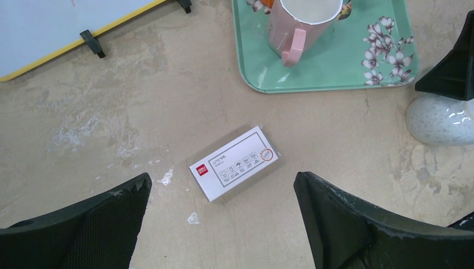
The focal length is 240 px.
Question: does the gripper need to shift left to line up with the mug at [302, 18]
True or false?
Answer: false

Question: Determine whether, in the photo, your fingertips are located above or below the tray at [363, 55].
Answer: In the photo, the fingertips are below the tray at [363, 55].

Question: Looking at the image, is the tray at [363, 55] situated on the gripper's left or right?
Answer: Should be right.

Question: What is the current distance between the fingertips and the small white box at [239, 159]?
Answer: roughly 179 mm

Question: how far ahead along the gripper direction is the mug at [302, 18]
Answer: 229 mm along the approach axis.

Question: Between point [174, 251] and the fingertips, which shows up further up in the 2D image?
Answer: The fingertips are further up in the 2D image.

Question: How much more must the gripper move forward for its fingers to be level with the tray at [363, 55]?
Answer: Approx. 297 mm.

